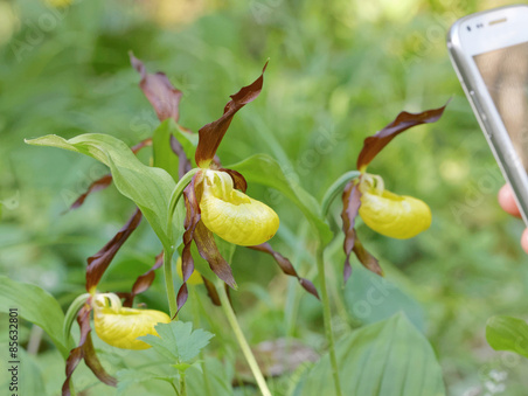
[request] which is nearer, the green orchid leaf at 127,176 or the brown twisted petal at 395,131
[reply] the green orchid leaf
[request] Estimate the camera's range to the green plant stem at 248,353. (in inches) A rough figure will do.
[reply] ~15 in
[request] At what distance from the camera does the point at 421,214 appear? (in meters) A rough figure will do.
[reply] ~0.39 m
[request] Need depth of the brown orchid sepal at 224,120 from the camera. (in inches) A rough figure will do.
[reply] ~13 in
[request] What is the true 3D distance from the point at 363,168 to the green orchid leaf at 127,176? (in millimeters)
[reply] ~123 mm
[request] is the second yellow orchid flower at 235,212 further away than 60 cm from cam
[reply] no
